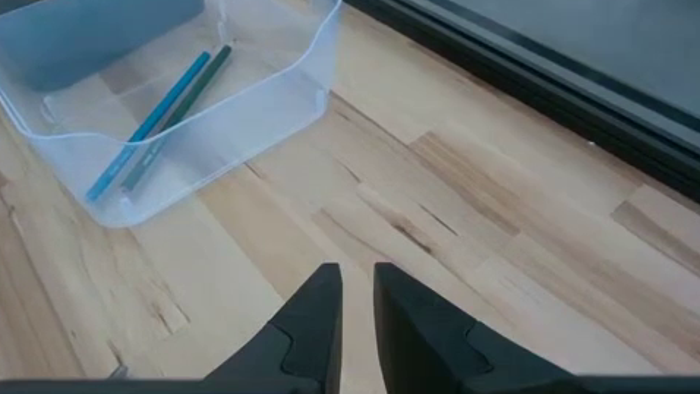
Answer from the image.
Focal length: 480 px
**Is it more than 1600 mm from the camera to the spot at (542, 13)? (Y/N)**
Y.

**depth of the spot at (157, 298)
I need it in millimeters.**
243 mm.

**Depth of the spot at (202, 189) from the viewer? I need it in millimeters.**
294 mm.

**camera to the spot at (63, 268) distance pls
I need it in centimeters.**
25.3 cm.

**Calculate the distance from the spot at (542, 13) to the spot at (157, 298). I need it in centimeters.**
231.2 cm.

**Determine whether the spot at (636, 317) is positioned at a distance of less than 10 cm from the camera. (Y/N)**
N.

